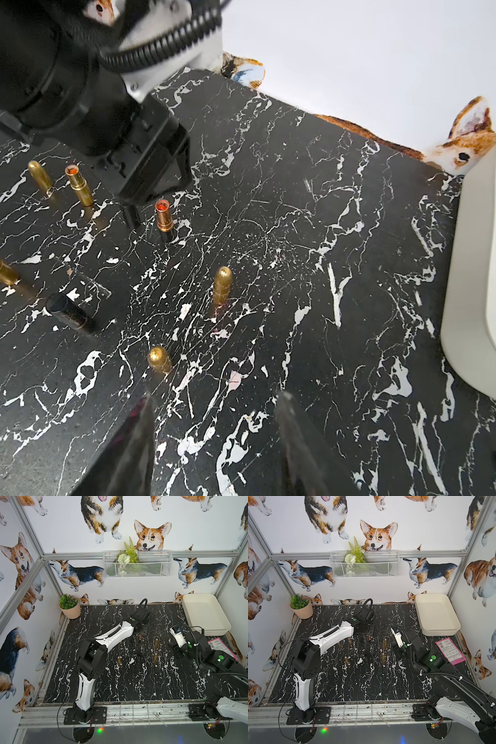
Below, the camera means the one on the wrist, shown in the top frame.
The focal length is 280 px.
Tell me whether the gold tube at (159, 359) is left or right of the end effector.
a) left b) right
a) left
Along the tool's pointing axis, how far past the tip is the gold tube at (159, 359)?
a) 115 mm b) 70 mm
a) 115 mm
